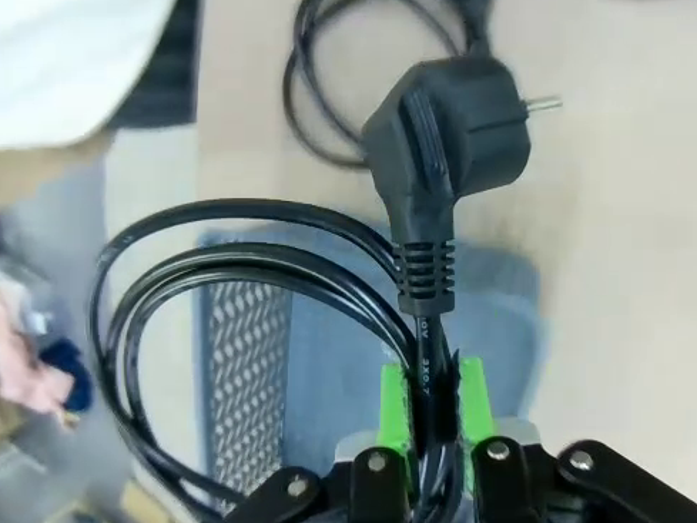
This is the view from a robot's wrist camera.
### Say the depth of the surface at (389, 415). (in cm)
Roughly 12.6 centimetres from the viewpoint.

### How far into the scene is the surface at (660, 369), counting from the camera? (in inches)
Approximately 13.4 inches.

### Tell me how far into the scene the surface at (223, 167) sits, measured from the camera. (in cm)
It's about 45.1 centimetres away.

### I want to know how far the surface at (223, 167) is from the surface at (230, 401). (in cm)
Somewhere around 20.4 centimetres.

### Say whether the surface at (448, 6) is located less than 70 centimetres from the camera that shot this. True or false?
true

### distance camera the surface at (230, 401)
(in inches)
15.7 inches or so.

